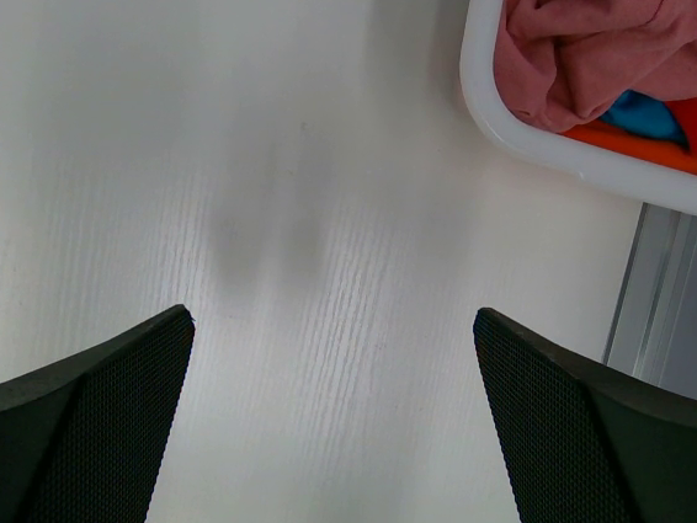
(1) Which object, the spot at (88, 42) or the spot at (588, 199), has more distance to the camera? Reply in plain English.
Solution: The spot at (588, 199) lies farther out.
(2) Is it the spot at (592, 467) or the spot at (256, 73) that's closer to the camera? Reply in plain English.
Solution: The spot at (592, 467) is nearer.
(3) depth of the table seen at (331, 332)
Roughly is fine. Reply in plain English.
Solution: Close to 302 millimetres.
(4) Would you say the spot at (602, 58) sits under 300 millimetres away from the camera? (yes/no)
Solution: yes
